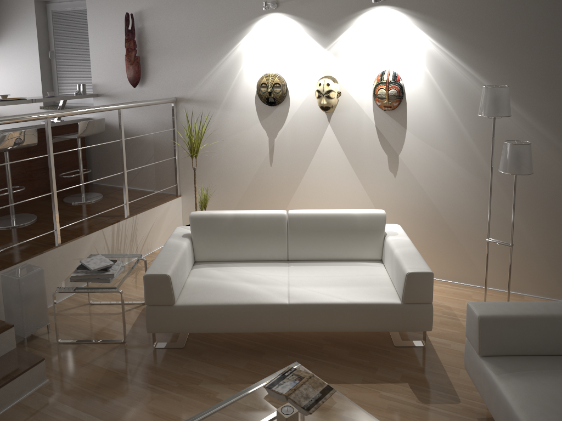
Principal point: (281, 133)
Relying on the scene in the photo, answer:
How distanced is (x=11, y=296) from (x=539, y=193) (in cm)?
382

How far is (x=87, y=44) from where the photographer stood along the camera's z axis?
18.4 ft

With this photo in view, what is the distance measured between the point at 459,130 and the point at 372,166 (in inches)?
30.5

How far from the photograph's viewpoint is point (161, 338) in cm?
326

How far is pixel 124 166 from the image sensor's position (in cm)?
438

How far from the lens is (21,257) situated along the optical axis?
3.53 m

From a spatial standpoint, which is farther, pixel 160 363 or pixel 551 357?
pixel 160 363

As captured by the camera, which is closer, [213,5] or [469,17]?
[469,17]

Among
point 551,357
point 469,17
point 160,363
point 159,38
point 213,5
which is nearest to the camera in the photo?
point 551,357

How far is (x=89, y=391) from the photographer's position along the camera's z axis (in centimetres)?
274

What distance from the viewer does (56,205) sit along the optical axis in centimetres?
374

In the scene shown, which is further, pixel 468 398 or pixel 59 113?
pixel 59 113

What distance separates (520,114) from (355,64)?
52.7 inches

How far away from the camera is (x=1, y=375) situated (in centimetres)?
266

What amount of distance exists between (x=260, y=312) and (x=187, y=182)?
93.5 inches

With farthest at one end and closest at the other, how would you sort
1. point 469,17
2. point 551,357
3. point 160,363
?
point 469,17 → point 160,363 → point 551,357

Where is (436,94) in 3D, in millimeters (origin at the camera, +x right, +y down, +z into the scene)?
(1247, -314, 3853)

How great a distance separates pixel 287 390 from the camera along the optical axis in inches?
89.8

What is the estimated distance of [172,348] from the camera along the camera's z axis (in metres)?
3.14

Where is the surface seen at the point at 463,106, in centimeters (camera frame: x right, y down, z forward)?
(143, -21, 378)

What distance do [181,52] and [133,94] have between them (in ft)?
2.63

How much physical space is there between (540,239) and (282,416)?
2648 mm

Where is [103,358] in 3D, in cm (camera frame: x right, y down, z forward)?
(-112, 143, 304)
